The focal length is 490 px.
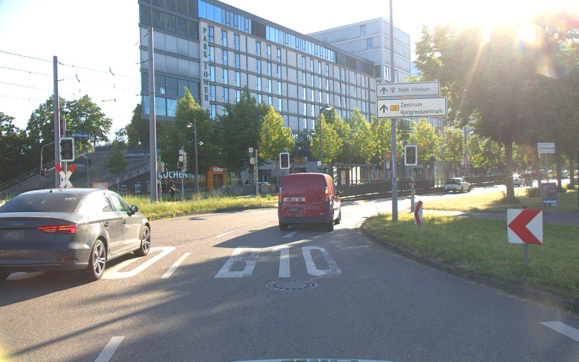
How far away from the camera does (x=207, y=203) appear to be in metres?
24.0

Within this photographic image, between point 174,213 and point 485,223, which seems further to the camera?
point 174,213

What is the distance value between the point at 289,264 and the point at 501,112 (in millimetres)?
18706

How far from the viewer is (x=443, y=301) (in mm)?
6328

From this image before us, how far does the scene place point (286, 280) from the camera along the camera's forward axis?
25.5ft

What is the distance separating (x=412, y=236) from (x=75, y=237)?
737cm

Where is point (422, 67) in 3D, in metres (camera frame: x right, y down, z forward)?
(6.40, -5.27, 24.36)

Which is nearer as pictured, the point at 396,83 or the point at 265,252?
the point at 265,252

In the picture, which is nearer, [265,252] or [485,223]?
[265,252]

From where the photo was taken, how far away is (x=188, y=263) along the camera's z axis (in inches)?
372

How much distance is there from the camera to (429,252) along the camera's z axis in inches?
371

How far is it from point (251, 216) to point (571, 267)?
14712mm

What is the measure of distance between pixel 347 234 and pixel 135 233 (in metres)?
6.74

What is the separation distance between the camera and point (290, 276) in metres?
8.13

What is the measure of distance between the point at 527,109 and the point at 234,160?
43519 mm

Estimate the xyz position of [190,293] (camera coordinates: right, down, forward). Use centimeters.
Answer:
(-148, 156, 694)

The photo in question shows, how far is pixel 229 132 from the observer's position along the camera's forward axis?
204ft

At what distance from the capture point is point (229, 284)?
296 inches

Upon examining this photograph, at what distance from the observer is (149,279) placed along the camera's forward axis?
789cm

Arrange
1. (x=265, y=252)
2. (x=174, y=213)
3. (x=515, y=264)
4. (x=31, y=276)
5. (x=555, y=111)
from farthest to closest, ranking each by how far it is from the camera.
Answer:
(x=555, y=111), (x=174, y=213), (x=265, y=252), (x=515, y=264), (x=31, y=276)

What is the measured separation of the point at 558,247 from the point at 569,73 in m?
13.9

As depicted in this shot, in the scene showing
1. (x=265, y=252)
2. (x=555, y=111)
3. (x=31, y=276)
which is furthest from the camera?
(x=555, y=111)

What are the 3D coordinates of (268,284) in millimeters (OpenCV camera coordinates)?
(-395, 1558, 7475)
